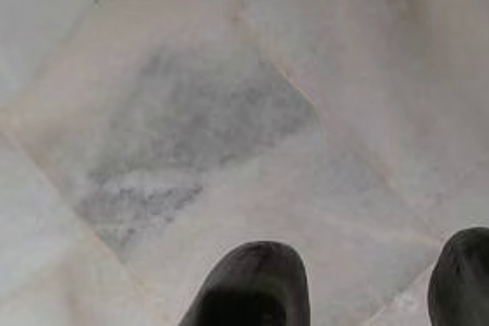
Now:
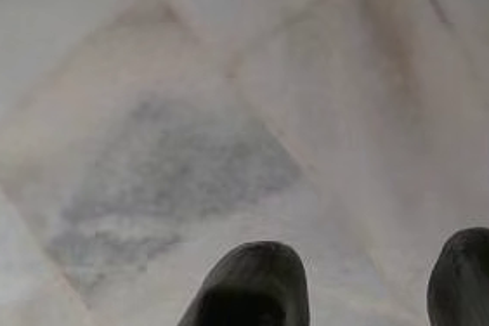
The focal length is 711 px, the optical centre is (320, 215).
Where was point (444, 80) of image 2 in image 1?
[450, 0]
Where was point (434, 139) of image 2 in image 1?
[444, 61]
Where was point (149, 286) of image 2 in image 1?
[178, 237]
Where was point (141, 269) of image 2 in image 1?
[168, 221]
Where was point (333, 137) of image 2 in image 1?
[343, 71]
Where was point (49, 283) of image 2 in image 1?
[83, 243]
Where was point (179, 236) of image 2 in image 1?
[201, 185]
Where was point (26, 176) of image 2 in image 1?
[51, 142]
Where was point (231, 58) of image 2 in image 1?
[234, 3]
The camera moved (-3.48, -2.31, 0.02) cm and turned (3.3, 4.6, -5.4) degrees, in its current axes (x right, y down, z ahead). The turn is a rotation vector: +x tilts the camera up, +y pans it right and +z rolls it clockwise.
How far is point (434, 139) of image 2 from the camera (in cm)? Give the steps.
In image 1: (444, 61)
Lens distortion: small
With the camera's turn undone = (444, 61) rotated by (-3.3, -4.6, 5.4) degrees = (397, 114)
Shift in x = 397 - 434 = -37 px
Pixels from centre = 397 - 320 = 77 px
Depth = (focal length · move right - pixels from centre · move ahead) / shift = (711 · (-3.48) - 77 · 0.02) / (-37) = (-2474.28 - 1.54) / (-37) = -2475.82 / (-37) = 66.9 cm
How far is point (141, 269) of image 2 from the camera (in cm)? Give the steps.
In image 1: (168, 221)
Lens distortion: small
With the camera's turn undone = (168, 221) rotated by (-3.3, -4.6, 5.4) degrees = (105, 245)
Shift in x = 105 - 141 = -36 px
Pixels from centre = 105 - 320 = -215 px
Depth = (focal length · move right - pixels from centre · move ahead) / shift = (711 · (-3.48) - (-215) · 0.02) / (-36) = (-2474.28 - (-4.3)) / (-36) = -2469.98 / (-36) = 68.6 cm
